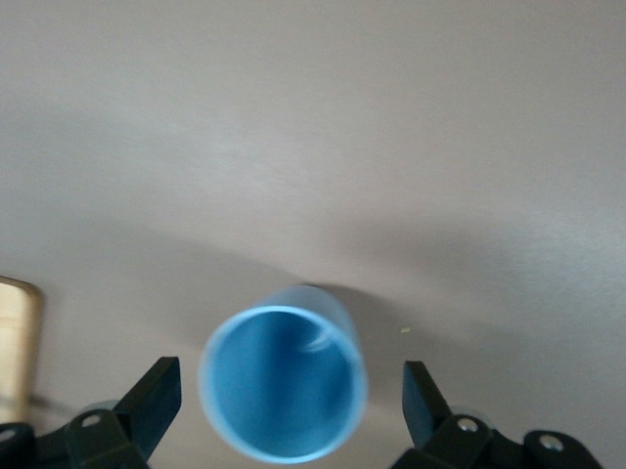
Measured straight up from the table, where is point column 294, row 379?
Its height is 3.4 cm.

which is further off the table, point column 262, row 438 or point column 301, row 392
Point column 262, row 438 is higher.

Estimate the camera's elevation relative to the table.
The camera is at 27.6 cm.

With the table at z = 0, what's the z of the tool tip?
The tips are 12.0 cm up.

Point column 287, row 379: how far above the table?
Its height is 3.6 cm.

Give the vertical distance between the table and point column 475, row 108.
It's 0.0 cm up.

